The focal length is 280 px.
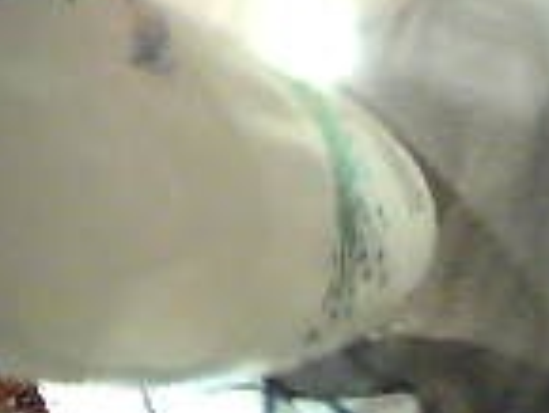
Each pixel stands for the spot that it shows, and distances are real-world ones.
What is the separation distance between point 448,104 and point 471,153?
0.053ft

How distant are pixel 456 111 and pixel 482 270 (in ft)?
0.151

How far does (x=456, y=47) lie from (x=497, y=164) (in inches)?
1.47

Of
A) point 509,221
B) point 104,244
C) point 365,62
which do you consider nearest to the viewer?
point 104,244

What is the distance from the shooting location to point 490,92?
0.215 ft

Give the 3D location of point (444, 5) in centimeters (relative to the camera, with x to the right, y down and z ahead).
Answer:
(5.7, -5.9, 6.7)

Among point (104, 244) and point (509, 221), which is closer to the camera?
point (104, 244)

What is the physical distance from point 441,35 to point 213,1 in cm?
13.5

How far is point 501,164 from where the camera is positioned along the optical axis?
0.220ft

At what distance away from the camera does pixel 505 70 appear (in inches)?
2.42

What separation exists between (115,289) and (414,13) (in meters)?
0.105

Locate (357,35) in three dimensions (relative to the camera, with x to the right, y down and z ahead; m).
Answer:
(0.032, -0.059, 0.088)

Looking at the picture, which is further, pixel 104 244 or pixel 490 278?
pixel 490 278

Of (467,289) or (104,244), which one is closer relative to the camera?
(104,244)

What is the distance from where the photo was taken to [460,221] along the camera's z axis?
75 millimetres

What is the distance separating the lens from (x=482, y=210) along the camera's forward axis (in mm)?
71

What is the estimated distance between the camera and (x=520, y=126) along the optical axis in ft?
0.204

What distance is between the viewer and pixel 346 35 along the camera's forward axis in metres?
0.091

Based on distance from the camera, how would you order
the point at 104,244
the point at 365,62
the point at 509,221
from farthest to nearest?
1. the point at 365,62
2. the point at 509,221
3. the point at 104,244

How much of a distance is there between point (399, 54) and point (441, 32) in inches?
0.62

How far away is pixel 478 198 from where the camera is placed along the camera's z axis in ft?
0.236

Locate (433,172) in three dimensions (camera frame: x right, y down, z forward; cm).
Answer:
(4.6, -0.7, 7.9)

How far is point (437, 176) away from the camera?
0.256ft
